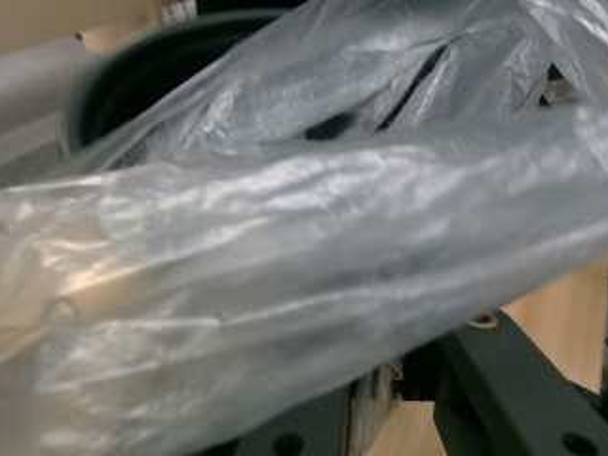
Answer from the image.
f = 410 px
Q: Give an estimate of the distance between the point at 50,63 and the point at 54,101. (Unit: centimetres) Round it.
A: 37 cm
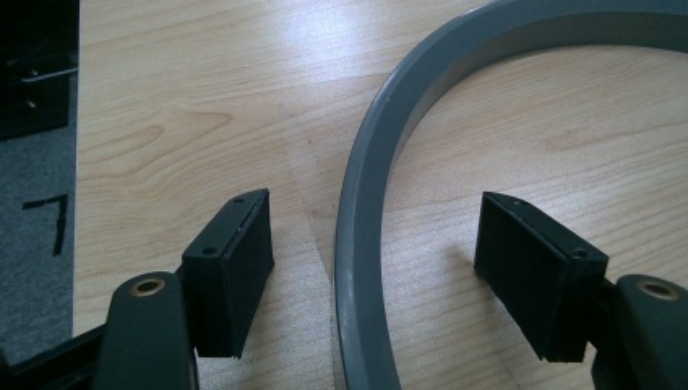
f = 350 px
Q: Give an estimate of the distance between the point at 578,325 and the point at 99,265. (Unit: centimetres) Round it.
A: 12 cm
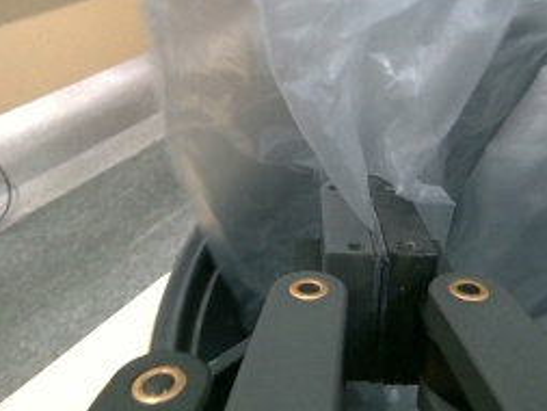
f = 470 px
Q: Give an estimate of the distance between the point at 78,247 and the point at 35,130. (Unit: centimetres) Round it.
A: 78 cm
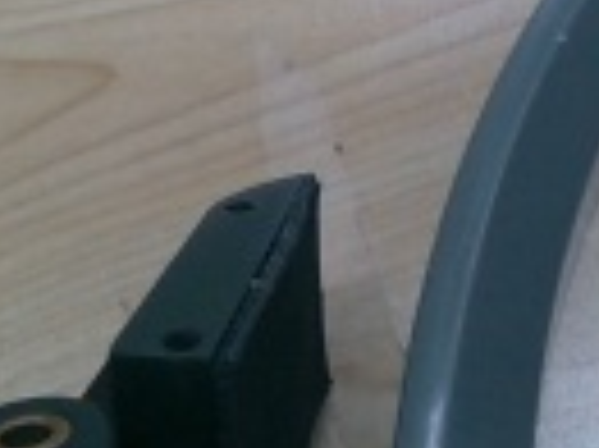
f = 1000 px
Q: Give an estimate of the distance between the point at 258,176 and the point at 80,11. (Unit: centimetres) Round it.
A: 4 cm
